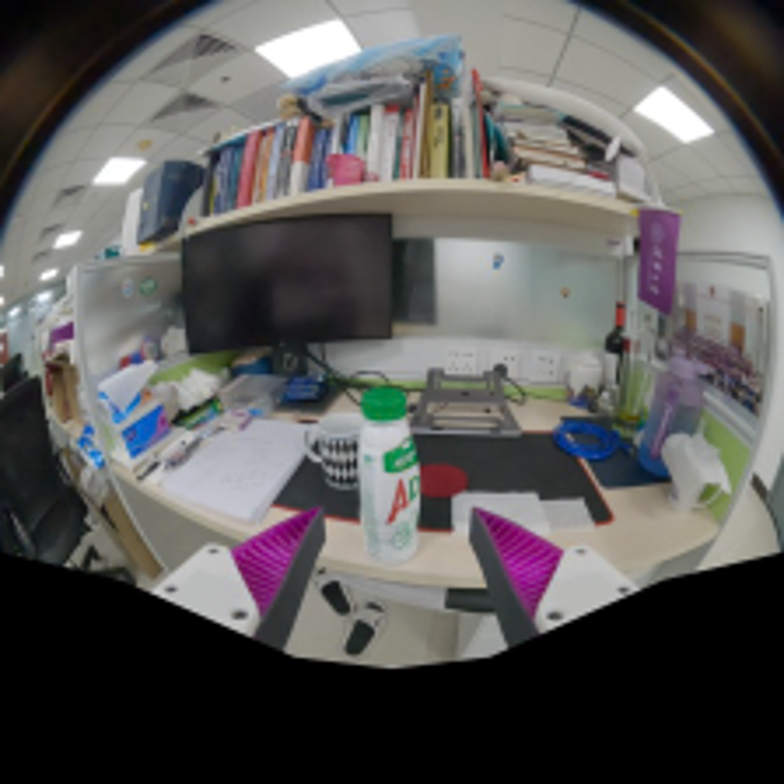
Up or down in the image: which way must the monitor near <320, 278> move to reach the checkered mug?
down

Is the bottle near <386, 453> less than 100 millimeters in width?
Yes.

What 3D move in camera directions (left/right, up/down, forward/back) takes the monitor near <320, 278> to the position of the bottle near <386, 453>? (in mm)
174 to the right, then 326 down, then 451 back

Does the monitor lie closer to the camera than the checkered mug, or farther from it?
farther

